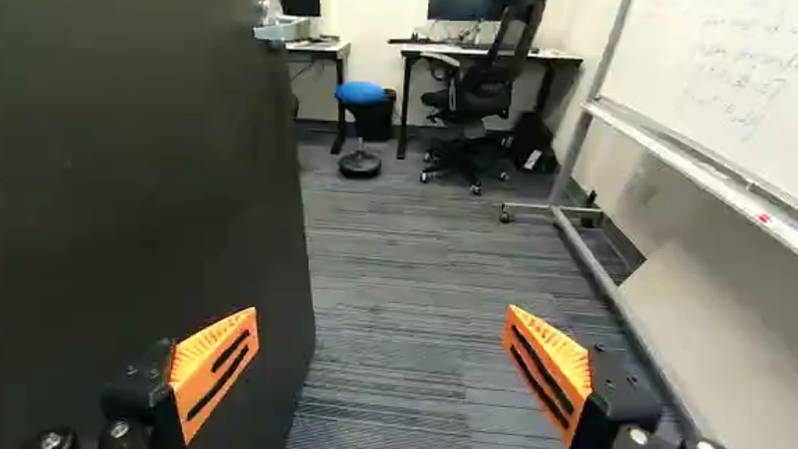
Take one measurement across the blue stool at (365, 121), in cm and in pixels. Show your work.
True size ~ 60.6 cm
Endpoints: (365, 82), (365, 177)
Apparent size = 177 - 82 = 95 px
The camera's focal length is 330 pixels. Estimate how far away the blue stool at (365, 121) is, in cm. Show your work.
Distance = focal length * true size / apparent size = 330 * 60.6 / 95 = 210.5 cm
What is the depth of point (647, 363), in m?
1.184
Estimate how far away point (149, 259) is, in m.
0.311
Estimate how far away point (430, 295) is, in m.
1.446
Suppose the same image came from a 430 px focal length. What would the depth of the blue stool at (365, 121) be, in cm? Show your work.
Distance = focal length * true size / apparent size = 430 * 60.6 / 95 = 274.3 cm
